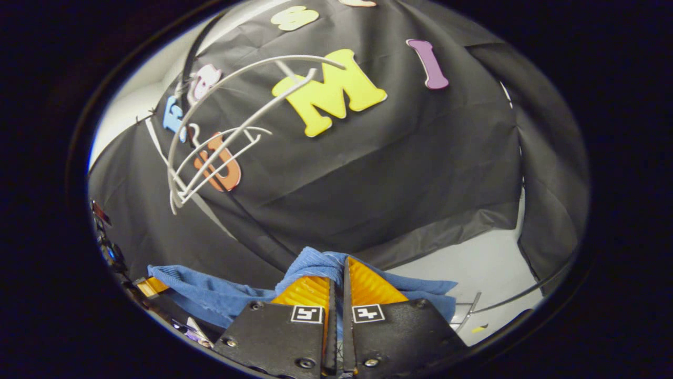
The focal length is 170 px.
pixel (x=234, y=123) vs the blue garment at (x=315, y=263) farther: pixel (x=234, y=123)
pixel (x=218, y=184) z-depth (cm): 51.0
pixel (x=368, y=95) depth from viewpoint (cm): 48.3
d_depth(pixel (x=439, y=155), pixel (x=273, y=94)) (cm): 15.4
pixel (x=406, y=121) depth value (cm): 54.2
